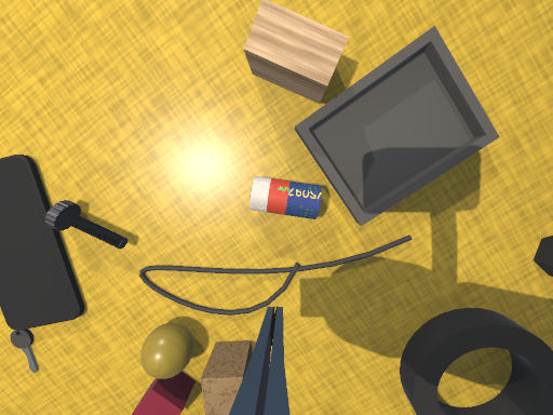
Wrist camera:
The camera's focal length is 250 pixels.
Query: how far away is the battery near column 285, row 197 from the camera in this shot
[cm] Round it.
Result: about 18 cm
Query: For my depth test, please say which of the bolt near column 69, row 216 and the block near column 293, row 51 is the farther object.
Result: the bolt
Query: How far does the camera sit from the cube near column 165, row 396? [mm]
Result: about 202 mm
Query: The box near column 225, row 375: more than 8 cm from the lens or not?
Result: yes
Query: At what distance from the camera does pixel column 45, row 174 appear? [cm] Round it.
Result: about 21 cm
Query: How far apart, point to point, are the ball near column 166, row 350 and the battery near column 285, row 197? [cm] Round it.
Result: about 14 cm
